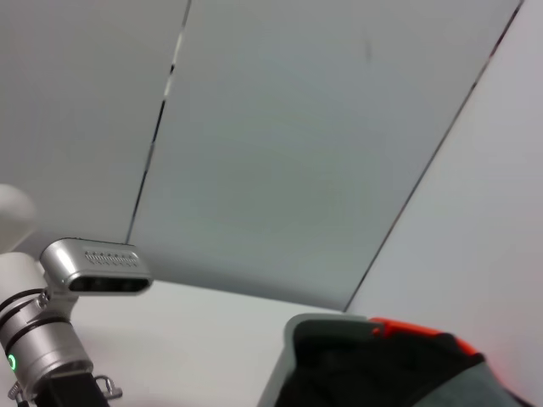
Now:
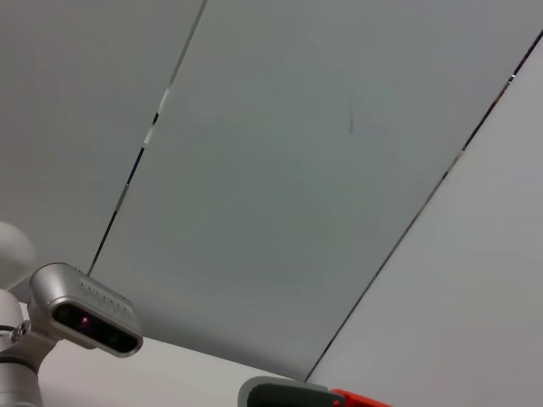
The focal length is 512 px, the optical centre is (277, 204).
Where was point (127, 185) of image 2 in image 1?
[153, 142]
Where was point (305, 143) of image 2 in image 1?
[324, 81]
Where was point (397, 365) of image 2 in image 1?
[432, 289]
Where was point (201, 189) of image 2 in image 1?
[225, 139]
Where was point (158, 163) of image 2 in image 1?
[180, 118]
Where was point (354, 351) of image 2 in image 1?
[389, 279]
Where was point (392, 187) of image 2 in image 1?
[415, 116]
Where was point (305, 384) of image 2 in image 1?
[346, 315]
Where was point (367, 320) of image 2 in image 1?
[400, 249]
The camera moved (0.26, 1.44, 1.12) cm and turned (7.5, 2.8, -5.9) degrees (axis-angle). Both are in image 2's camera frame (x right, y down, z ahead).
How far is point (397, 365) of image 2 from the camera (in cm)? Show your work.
In image 1: (432, 289)
Lens distortion: small
Corrected for the turn = (432, 289) rotated by (-7.5, -2.8, 5.9) degrees = (397, 373)
Shift in y = 373 - 365 = 8 px, too small to triangulate
Depth ≈ 72.7 cm
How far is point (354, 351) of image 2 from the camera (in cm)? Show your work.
In image 1: (389, 279)
Lens distortion: small
Corrected for the turn = (389, 279) rotated by (-7.5, -2.8, 5.9) degrees = (354, 358)
Shift in y = 358 - 351 = 7 px, too small to triangulate
Depth ≈ 81.6 cm
